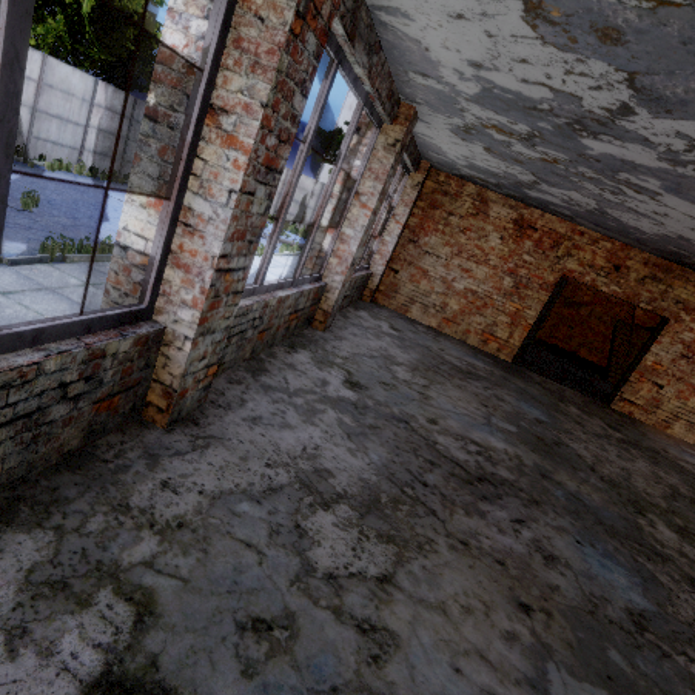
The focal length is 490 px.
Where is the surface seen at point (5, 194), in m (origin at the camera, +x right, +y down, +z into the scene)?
(-1.27, -0.56, 1.78)

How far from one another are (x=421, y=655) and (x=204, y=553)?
1.21m

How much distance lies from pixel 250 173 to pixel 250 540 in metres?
2.11

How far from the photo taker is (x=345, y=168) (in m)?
7.18

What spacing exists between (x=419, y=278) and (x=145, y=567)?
1078 cm

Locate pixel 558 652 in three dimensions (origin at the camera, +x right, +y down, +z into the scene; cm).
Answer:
(124, 181, 286)

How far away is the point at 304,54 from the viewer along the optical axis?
119 inches

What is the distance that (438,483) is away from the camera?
4.34 meters

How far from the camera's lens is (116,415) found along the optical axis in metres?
2.97

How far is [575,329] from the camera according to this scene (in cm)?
2036

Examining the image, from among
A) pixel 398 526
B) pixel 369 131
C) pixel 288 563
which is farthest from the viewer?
pixel 369 131

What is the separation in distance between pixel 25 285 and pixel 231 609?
7566 millimetres

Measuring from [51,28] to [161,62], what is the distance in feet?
81.0

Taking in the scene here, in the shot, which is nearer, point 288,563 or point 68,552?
point 68,552

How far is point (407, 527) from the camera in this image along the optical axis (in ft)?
11.3

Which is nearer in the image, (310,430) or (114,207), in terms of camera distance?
(310,430)

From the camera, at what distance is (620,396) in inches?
467

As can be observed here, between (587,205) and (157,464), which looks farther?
(587,205)

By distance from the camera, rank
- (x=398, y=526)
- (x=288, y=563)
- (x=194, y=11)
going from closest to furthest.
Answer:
(x=288, y=563) < (x=194, y=11) < (x=398, y=526)

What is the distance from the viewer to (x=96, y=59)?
2398cm

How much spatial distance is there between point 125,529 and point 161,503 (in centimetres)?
30

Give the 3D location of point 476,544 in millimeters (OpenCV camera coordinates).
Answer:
(948, 1476, 3622)

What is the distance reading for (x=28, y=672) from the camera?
1.51 m
